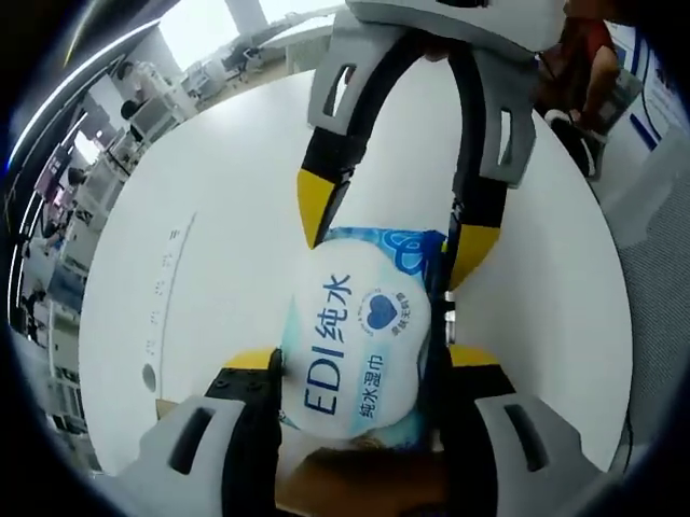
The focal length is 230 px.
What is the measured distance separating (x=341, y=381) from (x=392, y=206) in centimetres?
16.2

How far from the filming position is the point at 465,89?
7.1 cm

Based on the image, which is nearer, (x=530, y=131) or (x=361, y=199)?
(x=530, y=131)

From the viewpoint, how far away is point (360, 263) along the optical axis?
0.117m

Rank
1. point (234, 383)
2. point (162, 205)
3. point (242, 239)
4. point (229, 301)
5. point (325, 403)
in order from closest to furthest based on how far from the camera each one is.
1. point (234, 383)
2. point (325, 403)
3. point (229, 301)
4. point (242, 239)
5. point (162, 205)

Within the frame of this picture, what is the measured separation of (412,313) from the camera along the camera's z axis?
101 mm

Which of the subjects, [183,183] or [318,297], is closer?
[318,297]

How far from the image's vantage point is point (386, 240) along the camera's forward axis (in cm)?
13.1

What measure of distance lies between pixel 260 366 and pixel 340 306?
49 mm

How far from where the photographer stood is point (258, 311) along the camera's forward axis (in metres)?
0.189

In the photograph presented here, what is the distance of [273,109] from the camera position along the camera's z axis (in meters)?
0.363

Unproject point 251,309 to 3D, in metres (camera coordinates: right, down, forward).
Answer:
(-0.095, 0.056, 0.191)

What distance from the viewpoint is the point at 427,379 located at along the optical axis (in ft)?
0.312

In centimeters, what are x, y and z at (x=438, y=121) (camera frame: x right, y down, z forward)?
(11.5, -17.6, 26.3)

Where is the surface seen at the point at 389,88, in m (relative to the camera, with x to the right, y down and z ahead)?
(0.017, -0.080, 0.092)

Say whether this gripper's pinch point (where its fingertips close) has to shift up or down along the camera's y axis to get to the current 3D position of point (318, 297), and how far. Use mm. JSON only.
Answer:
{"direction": "up", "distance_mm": 26}

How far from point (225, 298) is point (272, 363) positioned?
0.488 ft

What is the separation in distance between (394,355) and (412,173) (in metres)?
0.188

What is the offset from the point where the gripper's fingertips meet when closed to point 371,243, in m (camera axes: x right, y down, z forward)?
(0.012, -0.054, 0.000)

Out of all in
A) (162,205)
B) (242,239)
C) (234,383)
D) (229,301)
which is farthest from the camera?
(162,205)

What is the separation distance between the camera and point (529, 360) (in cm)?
12.8

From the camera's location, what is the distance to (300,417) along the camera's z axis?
0.094 meters

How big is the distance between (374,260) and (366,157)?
17.2 cm

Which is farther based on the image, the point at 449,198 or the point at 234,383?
the point at 449,198

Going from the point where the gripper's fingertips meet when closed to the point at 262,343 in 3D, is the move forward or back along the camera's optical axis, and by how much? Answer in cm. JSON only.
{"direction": "forward", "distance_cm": 5.1}

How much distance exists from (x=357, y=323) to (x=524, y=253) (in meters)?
0.169

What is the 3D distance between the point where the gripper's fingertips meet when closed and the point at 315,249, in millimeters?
54
